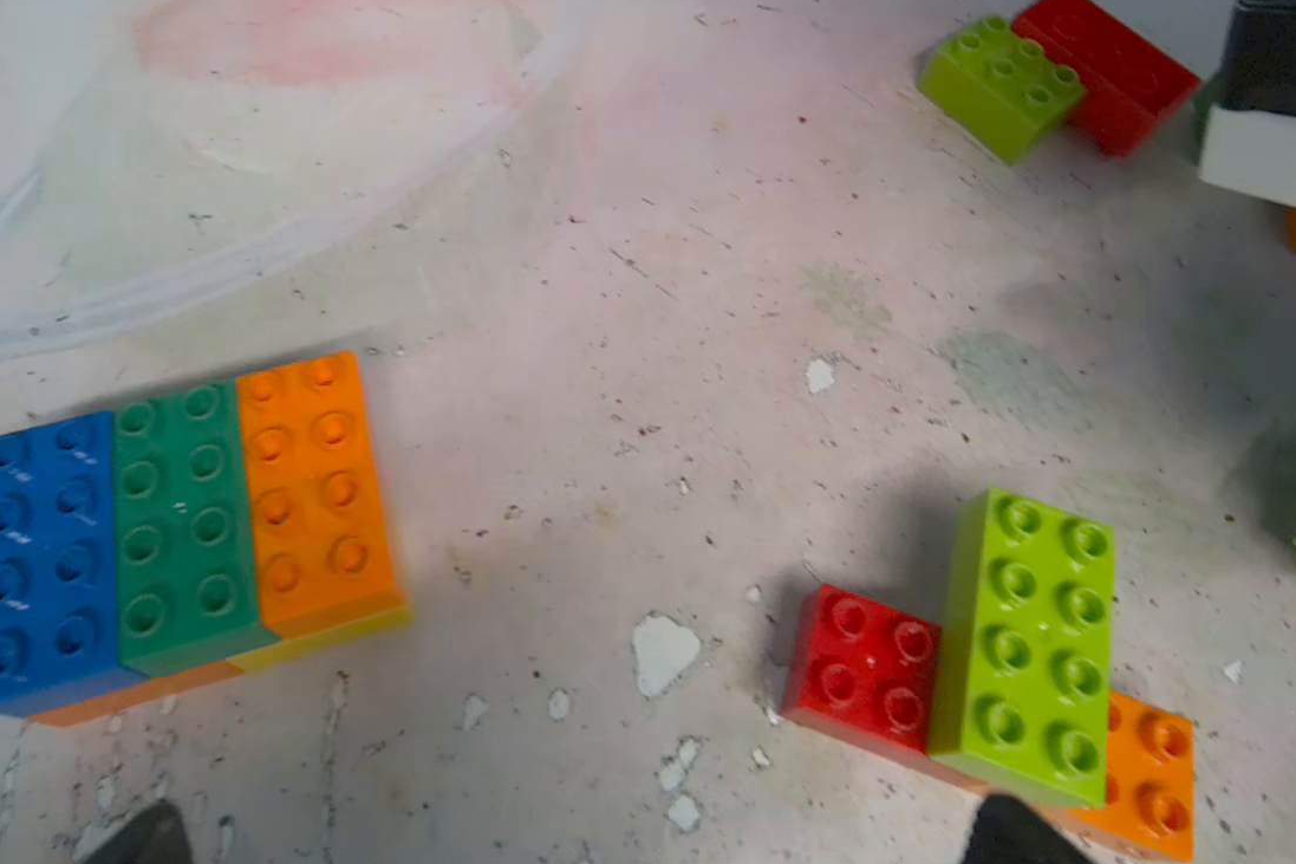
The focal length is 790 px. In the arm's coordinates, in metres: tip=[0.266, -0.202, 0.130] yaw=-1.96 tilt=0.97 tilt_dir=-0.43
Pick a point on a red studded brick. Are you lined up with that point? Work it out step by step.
Red studded brick: at (1108, 58)
Going straight down, the gripper lands at: (550, 818)
Gap right in the image ≈ 0.205 m
Gap up in the image ≈ 0.235 m
Image right, in the arm's axes = (cos(yaw), sin(yaw)) = (cos(-1.96), sin(-1.96)) = (-0.379, -0.925)
Image up, in the arm's axes = (-sin(yaw), cos(yaw)) = (0.925, -0.379)
Move = gap right × image right + gap up × image up = 0.205 × (-0.379, -0.925) + 0.235 × (0.925, -0.379) = (0.140, -0.279) m
Goal = tip + move = (0.266, -0.202) + (0.140, -0.279) = (0.406, -0.481) m
Distance to move = √(0.140² + (-0.279)²) = 0.312 m
Lined up (within 0.02 m)? 0.312 ≥ 0.02, so no
